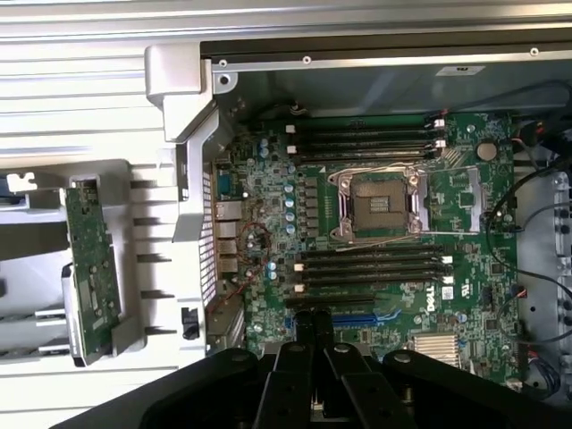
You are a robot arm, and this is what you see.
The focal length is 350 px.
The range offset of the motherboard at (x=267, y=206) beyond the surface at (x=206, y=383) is 0.271 metres.
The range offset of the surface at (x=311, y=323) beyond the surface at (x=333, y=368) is 0.040 metres.
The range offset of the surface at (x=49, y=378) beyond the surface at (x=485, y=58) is 0.167 metres.
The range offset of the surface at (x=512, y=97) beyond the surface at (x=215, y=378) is 0.220 metres.
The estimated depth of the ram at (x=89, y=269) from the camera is 0.314 metres.
